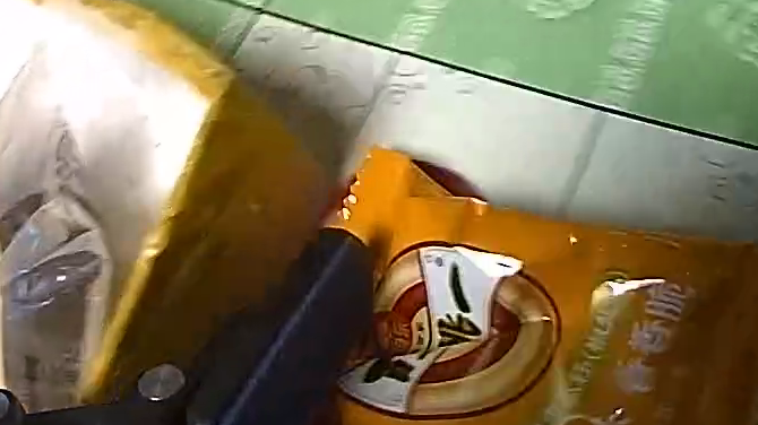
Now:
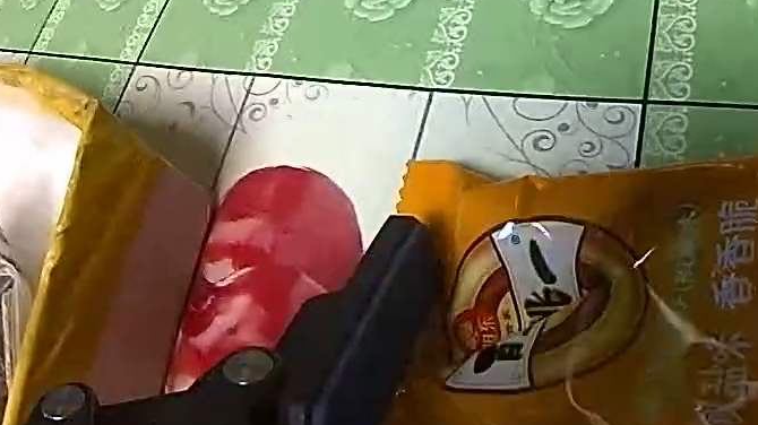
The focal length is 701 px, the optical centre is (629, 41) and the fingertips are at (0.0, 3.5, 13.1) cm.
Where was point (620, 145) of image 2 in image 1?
out of view
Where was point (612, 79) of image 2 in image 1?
out of view
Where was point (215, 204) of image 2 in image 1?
[336, 188]
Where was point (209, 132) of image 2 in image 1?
[339, 106]
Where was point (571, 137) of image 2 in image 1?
[752, 190]
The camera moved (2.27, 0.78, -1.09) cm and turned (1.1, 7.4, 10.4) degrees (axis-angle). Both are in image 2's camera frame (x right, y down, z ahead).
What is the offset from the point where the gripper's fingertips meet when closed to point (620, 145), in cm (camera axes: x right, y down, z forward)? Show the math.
Same point in image 1: out of view, so can't triangulate
Depth ≈ 13.7 cm
Right of the camera = (x − centre x) × depth ÷ focal length = (620 − 629) × 13.7 ÷ 701 = -0.2 cm
Down from the camera = (y − centre y) × depth ÷ focal length = (145 − 41) × 13.7 ÷ 701 = 2.0 cm
From the fingertips = (right, down, depth) − fingertips = (-0.2, 2.0, 13.7) − (0.0, 3.5, 13.1) = (-0.2, -1.5, 0.6) cm
Would the fingertips close on that exact spot? maybe
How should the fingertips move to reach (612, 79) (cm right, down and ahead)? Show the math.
Same point in image 1: out of view, so can't triangulate
Depth ≈ 14.6 cm
Right of the camera = (x − centre x) × depth ÷ focal length = (612 − 629) × 14.6 ÷ 701 = -0.4 cm
Down from the camera = (y − centre y) × depth ÷ focal length = (79 − 41) × 14.6 ÷ 701 = 0.8 cm
From the fingertips = (right, down, depth) − fingertips = (-0.4, 0.8, 14.6) − (0.0, 3.5, 13.1) = (-0.4, -2.7, 1.5) cm
Would the fingertips close on that exact spot? no
